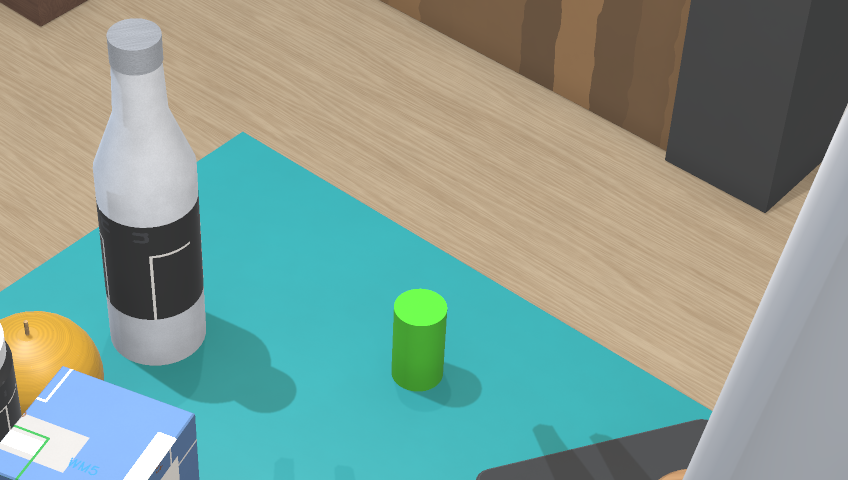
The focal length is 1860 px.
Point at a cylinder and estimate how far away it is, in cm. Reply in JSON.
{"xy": [418, 339], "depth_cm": 111.3}
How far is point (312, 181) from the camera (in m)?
1.287
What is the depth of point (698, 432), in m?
1.117
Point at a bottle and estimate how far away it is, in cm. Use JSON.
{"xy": [148, 208], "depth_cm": 106.5}
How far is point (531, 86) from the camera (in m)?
2.580
